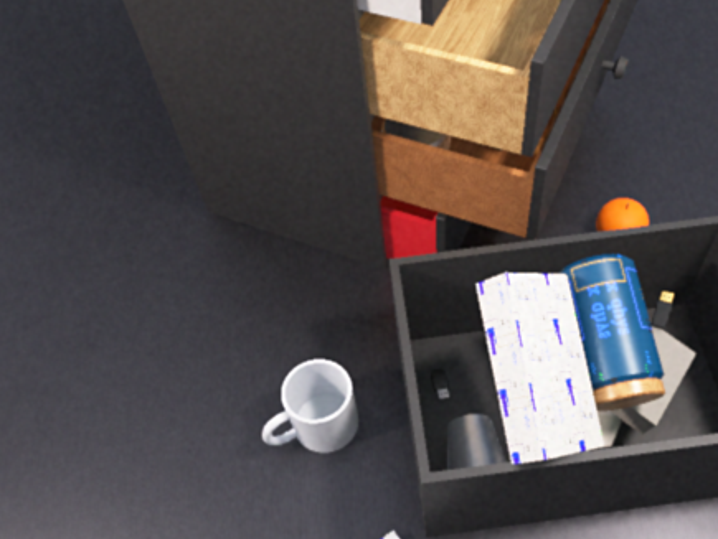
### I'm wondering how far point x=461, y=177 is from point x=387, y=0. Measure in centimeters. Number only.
22.1

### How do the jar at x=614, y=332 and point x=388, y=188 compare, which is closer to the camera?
jar at x=614, y=332

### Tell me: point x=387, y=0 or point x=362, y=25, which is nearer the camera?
point x=387, y=0

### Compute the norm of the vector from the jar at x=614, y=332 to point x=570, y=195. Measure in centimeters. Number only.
39.2

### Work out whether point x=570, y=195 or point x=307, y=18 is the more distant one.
point x=570, y=195

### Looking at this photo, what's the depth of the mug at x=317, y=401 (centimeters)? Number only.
95.8

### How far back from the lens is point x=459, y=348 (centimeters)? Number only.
98.2

